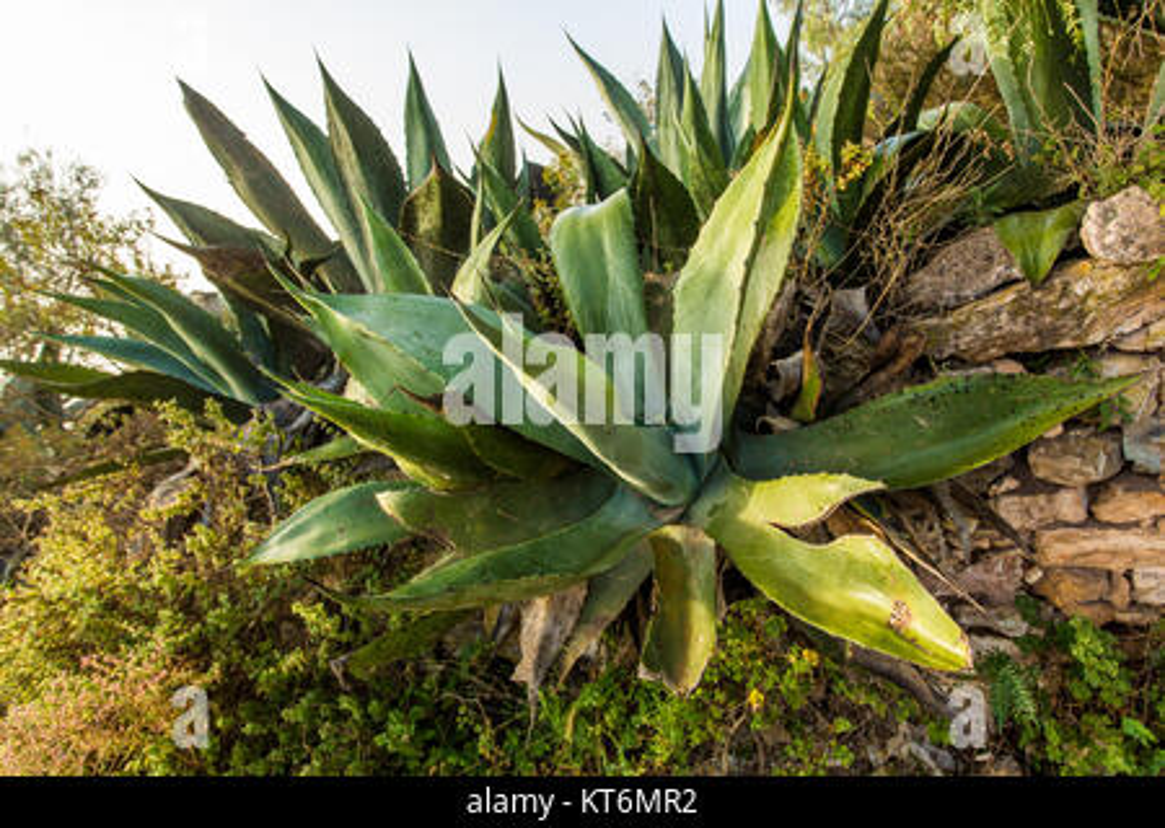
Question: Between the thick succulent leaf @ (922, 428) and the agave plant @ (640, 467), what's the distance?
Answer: 455 millimetres

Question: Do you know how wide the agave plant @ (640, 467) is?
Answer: 1328 millimetres

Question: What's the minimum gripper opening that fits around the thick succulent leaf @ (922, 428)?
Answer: 142 millimetres

